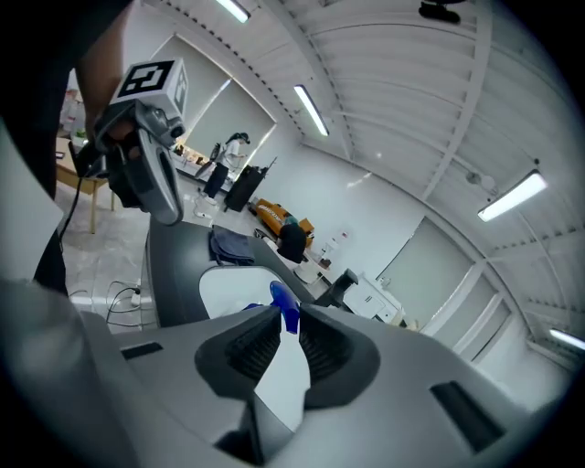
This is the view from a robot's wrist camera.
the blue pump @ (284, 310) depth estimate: 0.10 meters
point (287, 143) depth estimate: 3.82 meters
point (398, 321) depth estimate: 0.33 meters
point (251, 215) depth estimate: 3.69 meters
